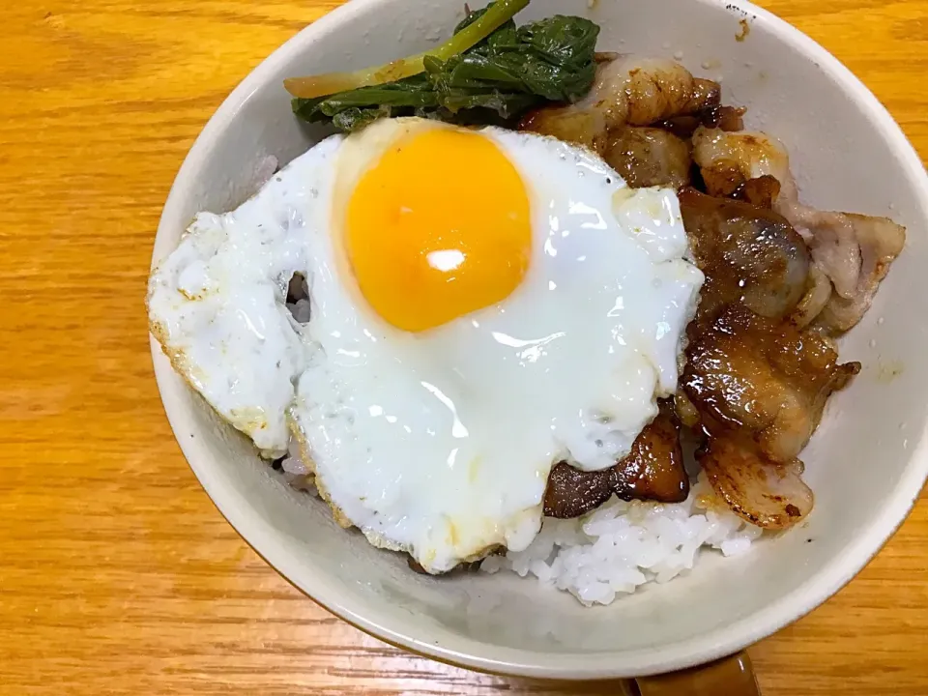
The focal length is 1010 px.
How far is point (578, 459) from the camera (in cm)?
20.2
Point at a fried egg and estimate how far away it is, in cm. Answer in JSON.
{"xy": [435, 324], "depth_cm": 20.6}
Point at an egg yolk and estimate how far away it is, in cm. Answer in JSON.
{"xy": [438, 228], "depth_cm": 20.5}
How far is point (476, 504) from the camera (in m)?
0.198
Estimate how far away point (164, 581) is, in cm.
24.2
